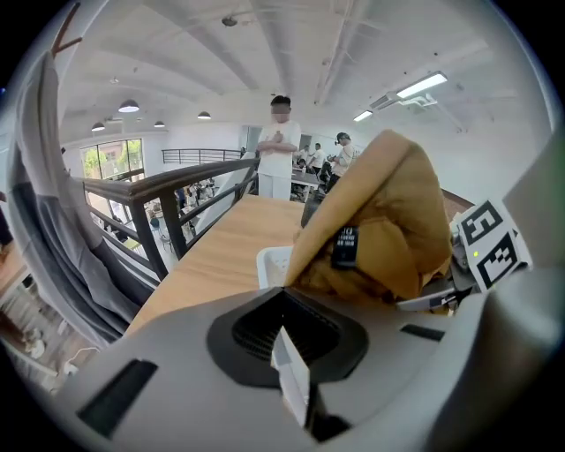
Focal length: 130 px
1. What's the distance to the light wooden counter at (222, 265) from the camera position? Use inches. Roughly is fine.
17
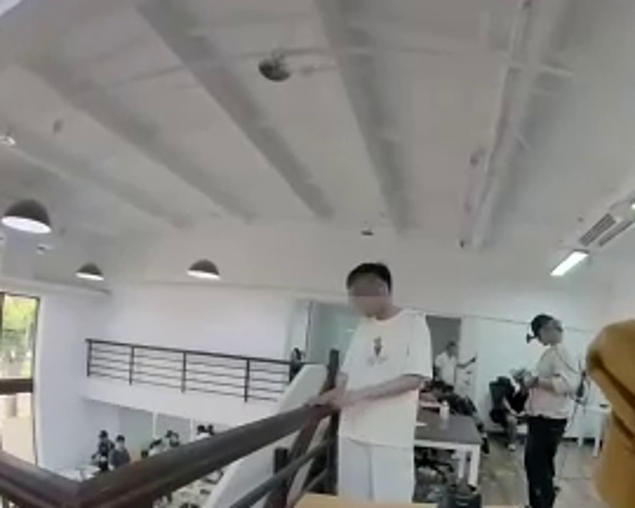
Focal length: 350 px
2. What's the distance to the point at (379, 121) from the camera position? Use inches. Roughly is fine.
152
